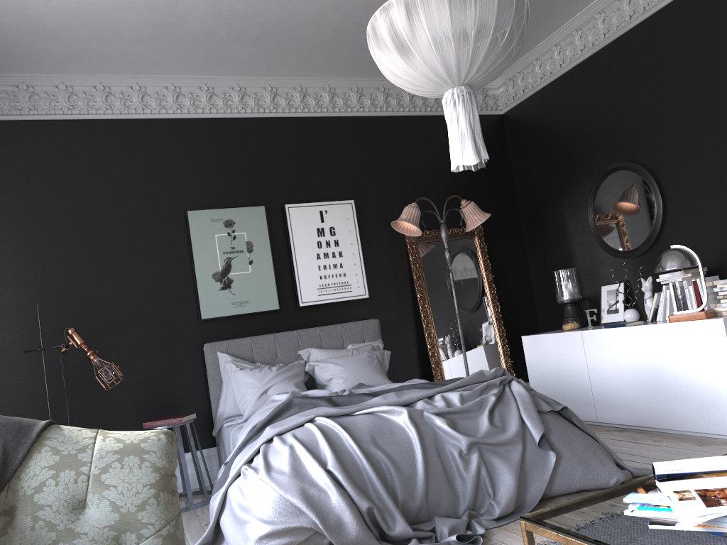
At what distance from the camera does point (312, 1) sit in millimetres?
5149

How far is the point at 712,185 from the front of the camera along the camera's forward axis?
5.13m

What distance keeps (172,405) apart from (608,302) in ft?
14.2

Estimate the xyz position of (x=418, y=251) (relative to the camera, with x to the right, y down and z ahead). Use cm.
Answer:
(60, -37, 688)

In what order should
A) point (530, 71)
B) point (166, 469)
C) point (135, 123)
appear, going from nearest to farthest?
point (166, 469)
point (135, 123)
point (530, 71)

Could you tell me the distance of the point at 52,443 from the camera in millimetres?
1898

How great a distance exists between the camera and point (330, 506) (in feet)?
10.7

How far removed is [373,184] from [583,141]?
7.27 ft

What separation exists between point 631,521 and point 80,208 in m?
5.41

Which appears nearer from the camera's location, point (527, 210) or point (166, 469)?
point (166, 469)

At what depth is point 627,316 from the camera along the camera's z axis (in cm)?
564

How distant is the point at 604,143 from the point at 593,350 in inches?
80.8

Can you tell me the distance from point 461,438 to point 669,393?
2239 millimetres

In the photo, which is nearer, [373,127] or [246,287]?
[246,287]

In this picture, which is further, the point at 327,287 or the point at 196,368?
the point at 327,287

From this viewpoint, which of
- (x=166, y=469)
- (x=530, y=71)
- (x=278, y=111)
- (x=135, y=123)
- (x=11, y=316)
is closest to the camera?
(x=166, y=469)

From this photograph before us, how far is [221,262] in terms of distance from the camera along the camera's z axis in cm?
609

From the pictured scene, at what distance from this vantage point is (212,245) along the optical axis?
239 inches

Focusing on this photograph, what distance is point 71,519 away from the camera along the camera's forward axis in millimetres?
1796

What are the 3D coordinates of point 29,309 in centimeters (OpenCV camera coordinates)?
(-291, 22, 548)

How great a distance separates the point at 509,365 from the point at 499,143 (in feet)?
8.67

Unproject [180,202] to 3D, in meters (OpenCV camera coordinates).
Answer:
(-1.76, -0.80, 6.07)

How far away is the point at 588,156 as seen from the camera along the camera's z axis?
6.38 metres
